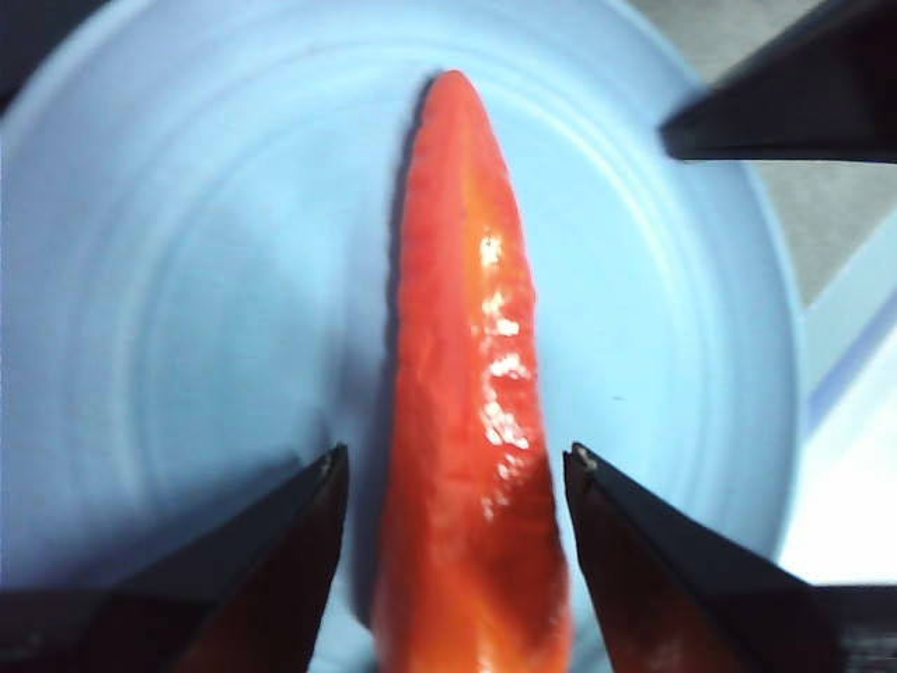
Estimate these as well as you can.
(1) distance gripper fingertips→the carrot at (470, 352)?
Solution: 2.5 centimeters
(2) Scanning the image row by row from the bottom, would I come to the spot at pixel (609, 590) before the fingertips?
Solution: yes
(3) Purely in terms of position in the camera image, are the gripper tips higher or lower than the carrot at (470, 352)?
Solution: lower
